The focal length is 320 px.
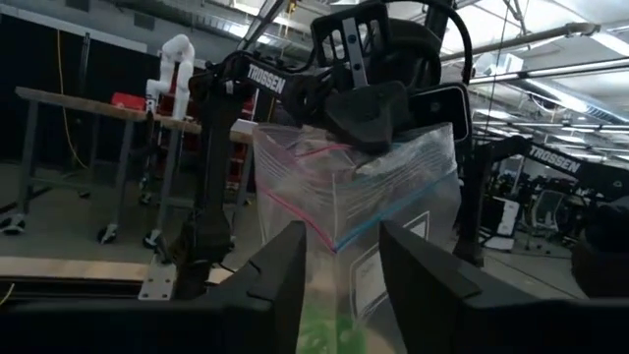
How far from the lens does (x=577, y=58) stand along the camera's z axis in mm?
3856

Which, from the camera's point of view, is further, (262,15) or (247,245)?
(262,15)

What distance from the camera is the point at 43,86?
3.505 meters

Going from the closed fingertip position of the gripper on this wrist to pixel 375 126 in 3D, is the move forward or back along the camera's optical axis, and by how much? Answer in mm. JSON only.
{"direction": "forward", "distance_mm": 89}

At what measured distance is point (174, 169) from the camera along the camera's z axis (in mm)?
2751

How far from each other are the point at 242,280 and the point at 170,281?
1.999 feet

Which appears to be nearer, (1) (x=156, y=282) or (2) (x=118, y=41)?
(1) (x=156, y=282)

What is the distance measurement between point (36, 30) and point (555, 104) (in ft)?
22.668

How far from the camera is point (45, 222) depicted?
7.898 feet

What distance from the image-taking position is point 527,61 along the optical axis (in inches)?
162.85

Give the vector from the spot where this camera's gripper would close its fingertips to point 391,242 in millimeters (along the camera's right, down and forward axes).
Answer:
(12, -1, -16)

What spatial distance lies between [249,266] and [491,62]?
16.432ft

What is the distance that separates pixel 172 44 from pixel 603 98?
5594 mm

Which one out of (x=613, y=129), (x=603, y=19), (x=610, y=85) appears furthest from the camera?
(x=613, y=129)

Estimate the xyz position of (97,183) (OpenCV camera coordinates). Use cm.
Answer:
(-193.8, 3.0, 279.3)

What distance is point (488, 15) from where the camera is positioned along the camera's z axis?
363.4 centimetres

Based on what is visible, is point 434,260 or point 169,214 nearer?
point 434,260

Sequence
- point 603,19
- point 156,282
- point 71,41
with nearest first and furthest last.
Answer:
point 156,282 < point 603,19 < point 71,41

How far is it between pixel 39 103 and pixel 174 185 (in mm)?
1139

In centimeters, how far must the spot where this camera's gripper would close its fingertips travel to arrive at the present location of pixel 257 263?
4.3

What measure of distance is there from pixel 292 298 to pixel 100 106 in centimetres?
263.7

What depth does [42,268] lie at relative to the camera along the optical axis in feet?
1.912

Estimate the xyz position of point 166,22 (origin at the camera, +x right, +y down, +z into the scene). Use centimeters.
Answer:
(-218.4, -229.6, 459.0)

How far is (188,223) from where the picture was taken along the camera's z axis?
532 mm

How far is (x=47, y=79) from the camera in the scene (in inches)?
138.47

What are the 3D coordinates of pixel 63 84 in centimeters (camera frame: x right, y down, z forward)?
(-286.8, -108.5, 356.3)

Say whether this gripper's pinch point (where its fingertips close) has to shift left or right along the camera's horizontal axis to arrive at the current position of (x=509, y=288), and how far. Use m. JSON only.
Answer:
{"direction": "right", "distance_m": 0.029}
